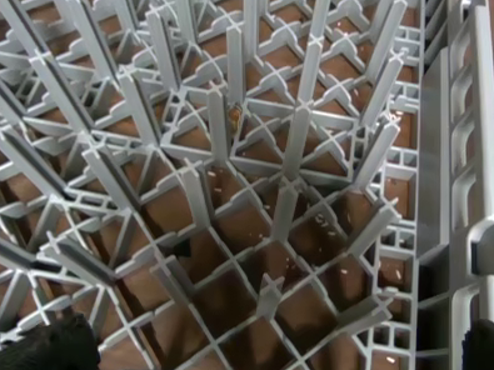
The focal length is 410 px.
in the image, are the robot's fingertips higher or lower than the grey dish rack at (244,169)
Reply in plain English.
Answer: In the image, the robot's fingertips appear lower than the grey dish rack at (244,169).
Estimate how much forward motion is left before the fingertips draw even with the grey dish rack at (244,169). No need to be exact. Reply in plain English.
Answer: The grey dish rack at (244,169) is 21 cm ahead.
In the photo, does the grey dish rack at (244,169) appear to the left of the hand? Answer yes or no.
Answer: yes
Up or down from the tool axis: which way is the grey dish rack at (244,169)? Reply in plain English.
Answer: For pointing at the grey dish rack at (244,169), the required vertical shift in the end effector's frame is down.
